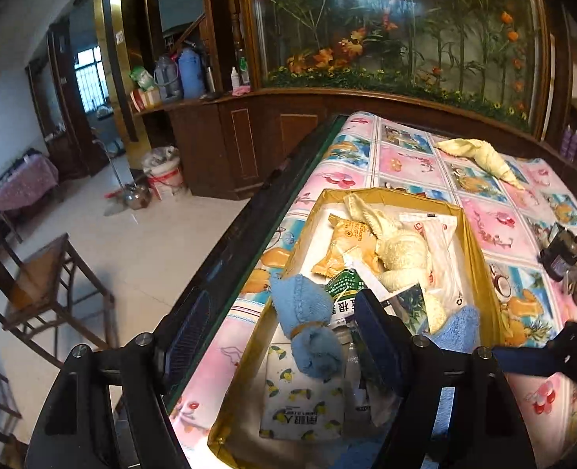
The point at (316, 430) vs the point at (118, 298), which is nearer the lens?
point at (316, 430)
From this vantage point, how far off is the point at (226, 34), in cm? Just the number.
111
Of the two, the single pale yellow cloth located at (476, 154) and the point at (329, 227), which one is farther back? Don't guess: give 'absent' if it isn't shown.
single pale yellow cloth located at (476, 154)
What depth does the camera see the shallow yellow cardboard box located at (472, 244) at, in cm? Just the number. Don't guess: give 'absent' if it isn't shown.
21
